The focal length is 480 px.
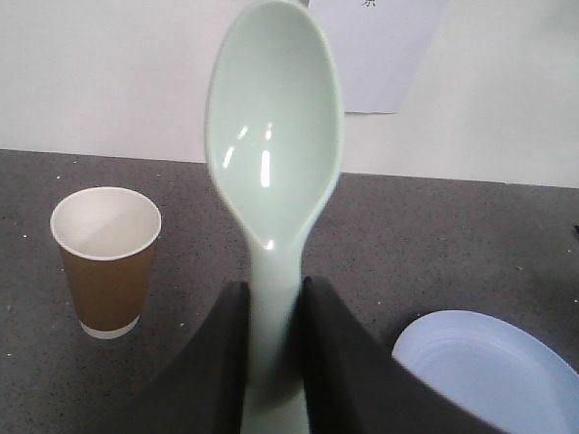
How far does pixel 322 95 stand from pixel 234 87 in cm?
2.4

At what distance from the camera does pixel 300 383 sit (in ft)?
0.386

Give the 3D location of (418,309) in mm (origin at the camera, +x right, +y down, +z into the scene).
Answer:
(151, 109, 585)

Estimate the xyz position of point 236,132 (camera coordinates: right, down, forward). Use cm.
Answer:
(-1.4, -2.3, 13.0)

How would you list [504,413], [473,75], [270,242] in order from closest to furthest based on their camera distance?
1. [270,242]
2. [504,413]
3. [473,75]

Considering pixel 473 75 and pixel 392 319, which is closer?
pixel 392 319

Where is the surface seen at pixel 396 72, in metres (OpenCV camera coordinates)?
(0.145, -0.196, 0.652)

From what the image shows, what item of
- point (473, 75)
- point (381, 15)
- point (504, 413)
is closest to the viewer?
point (504, 413)

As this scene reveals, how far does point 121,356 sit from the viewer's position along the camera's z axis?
461 mm

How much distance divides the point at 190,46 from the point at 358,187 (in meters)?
0.324

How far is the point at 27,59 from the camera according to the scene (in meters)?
0.565

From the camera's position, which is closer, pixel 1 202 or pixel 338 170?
pixel 338 170

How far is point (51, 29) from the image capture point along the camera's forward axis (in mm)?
546

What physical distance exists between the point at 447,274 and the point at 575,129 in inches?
14.22

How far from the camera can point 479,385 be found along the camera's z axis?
1.698ft

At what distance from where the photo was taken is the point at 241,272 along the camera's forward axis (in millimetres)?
571

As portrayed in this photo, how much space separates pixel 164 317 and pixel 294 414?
0.406 m

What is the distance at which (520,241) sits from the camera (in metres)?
0.730

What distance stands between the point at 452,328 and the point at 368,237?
164mm

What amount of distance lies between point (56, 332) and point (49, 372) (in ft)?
0.135

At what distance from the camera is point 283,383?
118 mm

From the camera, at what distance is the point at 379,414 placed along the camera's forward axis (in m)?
0.068
